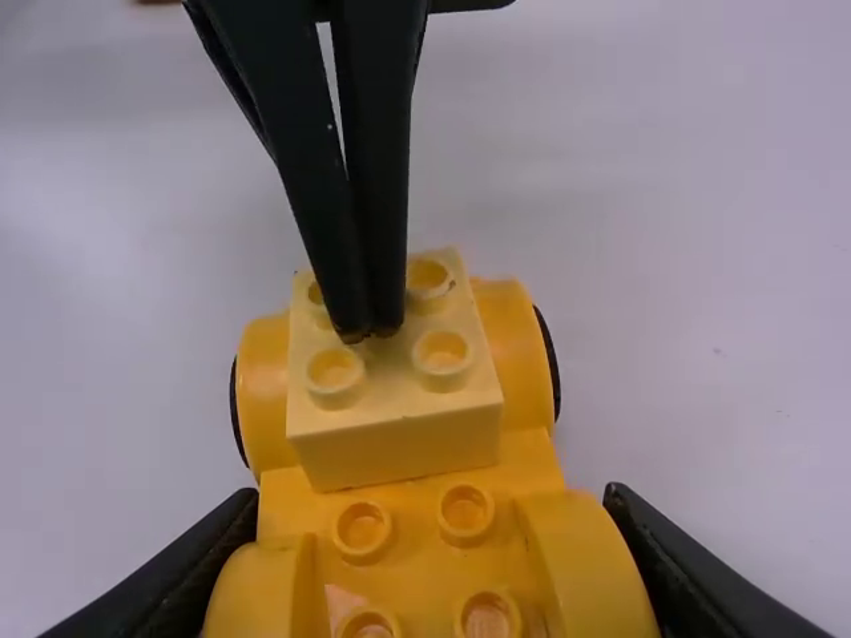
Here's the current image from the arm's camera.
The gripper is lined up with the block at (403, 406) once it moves 0.2 inches to the left and 1.1 inches up.
